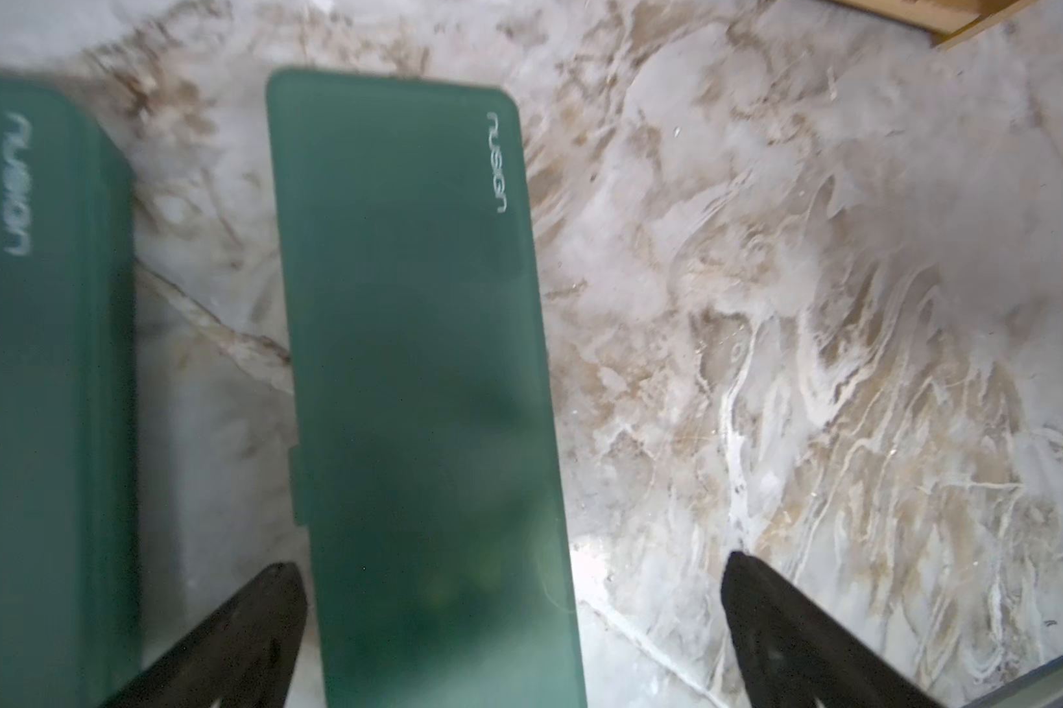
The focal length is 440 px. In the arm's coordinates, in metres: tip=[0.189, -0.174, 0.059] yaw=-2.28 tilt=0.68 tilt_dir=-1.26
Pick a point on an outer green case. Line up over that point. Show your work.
Outer green case: pixel (428, 506)
Going straight down, the gripper lands at: (480, 543)
Gap right in the picture ≈ -0.015 m
Gap up in the picture ≈ 0.011 m
Picture right, in the arm's axes = (cos(yaw), sin(yaw)) = (cos(-2.28), sin(-2.28)) = (-0.651, -0.759)
Picture up, in the arm's axes = (-sin(yaw), cos(yaw)) = (0.759, -0.651)
Move = gap right × picture right + gap up × picture up = -0.015 × (-0.651, -0.759) + 0.011 × (0.759, -0.651) = (0.018, 0.004) m
New position = tip + move = (0.189, -0.174) + (0.018, 0.004) = (0.207, -0.170) m
Distance to move = √(0.018² + 0.004²) = 0.018 m
Lined up before moving (within 0.02 m)? 0.018 < 0.02, so yes
